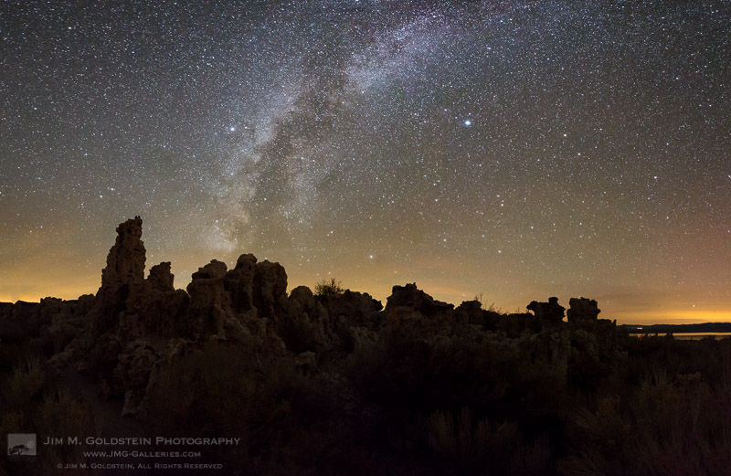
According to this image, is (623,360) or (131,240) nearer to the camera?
(623,360)

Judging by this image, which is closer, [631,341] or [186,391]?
[186,391]

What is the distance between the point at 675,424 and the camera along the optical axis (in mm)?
4863

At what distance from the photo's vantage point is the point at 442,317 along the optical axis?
1347 centimetres

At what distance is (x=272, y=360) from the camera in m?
10.2

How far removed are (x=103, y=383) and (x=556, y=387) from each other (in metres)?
9.85

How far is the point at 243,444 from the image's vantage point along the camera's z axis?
19.0ft

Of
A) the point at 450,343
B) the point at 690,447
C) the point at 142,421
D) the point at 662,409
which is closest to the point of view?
the point at 690,447

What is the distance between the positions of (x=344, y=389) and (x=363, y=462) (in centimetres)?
226

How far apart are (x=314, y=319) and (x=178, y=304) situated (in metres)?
5.20

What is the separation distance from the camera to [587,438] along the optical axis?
19.5 ft

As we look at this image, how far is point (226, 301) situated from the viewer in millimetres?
12398

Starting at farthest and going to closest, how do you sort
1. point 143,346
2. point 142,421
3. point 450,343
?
1. point 143,346
2. point 450,343
3. point 142,421

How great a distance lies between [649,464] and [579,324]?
995 cm

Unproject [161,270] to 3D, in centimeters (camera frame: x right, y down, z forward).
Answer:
(-688, 111, 1487)

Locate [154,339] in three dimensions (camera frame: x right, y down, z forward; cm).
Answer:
(-549, 265, 1152)

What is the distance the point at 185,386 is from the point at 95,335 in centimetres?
813

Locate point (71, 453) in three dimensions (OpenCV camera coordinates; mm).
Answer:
(-3501, 2570, 5262)

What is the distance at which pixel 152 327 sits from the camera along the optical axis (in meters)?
11.9

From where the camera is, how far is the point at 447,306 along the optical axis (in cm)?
1426

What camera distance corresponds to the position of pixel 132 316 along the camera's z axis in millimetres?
11867

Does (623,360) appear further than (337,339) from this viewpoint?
No

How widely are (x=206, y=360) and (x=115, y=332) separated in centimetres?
663
